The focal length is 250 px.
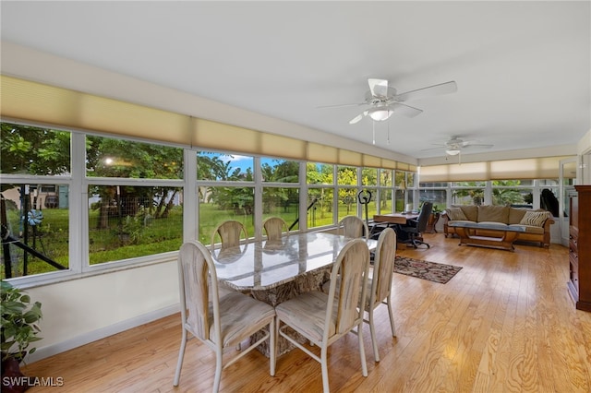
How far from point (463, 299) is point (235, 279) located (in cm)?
282

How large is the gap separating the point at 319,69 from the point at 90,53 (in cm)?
183

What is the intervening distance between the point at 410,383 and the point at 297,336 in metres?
0.88

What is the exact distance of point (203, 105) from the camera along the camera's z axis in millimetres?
2904

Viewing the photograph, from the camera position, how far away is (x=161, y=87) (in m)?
2.58

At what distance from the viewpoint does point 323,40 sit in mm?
1760

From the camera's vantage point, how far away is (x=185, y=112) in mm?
2746

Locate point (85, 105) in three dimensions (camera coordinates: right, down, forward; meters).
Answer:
(-1.78, -0.77, 2.13)

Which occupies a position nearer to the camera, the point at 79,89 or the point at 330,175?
the point at 79,89

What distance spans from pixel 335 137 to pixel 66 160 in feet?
12.8

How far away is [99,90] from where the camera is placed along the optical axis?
2199mm

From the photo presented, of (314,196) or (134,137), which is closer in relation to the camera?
(134,137)

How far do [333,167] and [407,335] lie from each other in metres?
3.32

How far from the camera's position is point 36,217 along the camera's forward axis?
2.07 meters

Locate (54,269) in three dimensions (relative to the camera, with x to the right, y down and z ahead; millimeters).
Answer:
(-2031, 618, 2117)

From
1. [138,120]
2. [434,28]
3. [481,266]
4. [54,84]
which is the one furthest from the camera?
[481,266]

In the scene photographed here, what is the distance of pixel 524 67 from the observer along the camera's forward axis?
6.98ft

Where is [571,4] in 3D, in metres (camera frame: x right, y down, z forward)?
(1.54, -1.08, 1.41)

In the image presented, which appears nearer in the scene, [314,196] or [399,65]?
[399,65]

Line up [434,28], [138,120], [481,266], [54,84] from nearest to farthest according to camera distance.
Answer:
[434,28], [54,84], [138,120], [481,266]

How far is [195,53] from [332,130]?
2871mm

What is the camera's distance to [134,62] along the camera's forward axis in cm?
211

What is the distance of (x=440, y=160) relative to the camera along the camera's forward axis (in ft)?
24.5
